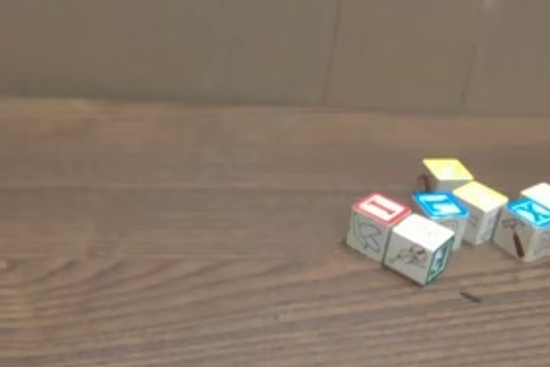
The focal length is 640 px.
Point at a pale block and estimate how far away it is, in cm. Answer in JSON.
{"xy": [418, 252], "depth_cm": 39.3}
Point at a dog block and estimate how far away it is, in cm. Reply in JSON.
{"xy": [525, 235], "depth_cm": 42.9}
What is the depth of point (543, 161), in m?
0.58
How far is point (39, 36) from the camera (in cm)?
58.3
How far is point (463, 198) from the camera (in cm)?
44.4
